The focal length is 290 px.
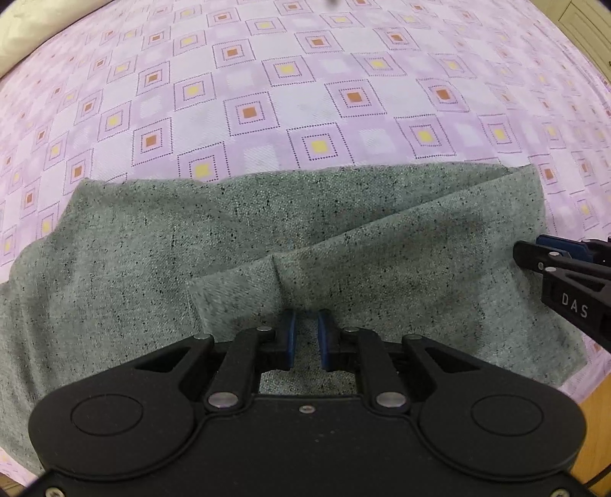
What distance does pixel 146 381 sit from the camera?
6.7cm

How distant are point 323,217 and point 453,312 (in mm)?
96

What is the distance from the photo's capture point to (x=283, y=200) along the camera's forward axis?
164mm

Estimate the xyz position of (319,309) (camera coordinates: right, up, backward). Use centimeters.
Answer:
(0.7, -2.3, -15.2)

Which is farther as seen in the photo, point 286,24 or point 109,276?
point 286,24

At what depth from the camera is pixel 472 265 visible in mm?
159

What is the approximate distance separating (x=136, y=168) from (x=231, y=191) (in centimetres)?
9.0

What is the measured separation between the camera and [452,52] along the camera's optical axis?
8.75 inches

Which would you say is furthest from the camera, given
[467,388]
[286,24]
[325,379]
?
[286,24]

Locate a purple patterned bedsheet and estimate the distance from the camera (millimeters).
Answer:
(306,96), 194 millimeters

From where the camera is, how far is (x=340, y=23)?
22.2 cm

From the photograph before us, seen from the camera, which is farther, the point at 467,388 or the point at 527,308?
the point at 527,308

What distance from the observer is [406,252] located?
156 millimetres

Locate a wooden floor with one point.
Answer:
(596, 405)

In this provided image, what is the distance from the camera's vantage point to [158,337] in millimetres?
153

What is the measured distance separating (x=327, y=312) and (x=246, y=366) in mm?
69

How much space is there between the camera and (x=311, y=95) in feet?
0.638

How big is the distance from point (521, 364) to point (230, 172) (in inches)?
9.48

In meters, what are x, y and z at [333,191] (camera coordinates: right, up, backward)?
(0.016, 0.042, -0.163)
